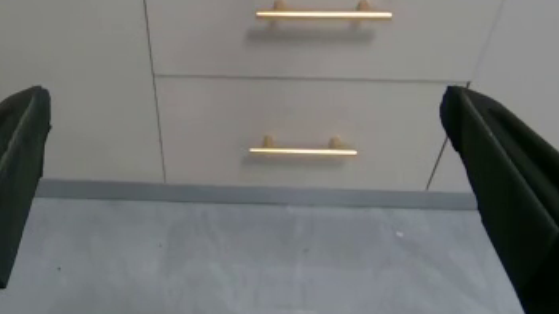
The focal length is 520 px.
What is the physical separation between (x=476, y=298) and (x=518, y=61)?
0.38m

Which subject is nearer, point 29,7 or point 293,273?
point 29,7

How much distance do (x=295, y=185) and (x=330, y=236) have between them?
0.11 meters

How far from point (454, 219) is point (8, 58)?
2.552 feet

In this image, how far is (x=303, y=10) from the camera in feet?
2.06

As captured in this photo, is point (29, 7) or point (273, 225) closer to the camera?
point (29, 7)

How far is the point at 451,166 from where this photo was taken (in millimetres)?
866

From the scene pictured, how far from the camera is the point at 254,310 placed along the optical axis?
0.81m

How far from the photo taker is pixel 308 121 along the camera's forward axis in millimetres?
769

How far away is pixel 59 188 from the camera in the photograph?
34.28 inches

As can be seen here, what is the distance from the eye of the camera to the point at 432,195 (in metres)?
0.98

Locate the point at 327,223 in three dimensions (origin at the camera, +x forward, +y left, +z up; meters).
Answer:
(0.935, -0.079, -0.114)

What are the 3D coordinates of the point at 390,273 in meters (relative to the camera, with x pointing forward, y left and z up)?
(0.882, -0.174, -0.184)

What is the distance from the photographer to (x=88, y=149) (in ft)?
2.53

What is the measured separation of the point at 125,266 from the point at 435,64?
55.6 cm

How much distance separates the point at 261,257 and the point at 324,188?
0.508ft

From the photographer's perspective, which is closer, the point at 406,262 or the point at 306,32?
the point at 306,32

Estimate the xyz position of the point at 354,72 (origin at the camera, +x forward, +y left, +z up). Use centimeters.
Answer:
(70.7, -9.8, 11.4)

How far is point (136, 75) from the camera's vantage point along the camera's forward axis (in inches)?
26.57

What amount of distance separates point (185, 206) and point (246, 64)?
1.118 feet

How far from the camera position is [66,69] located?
65.6 centimetres
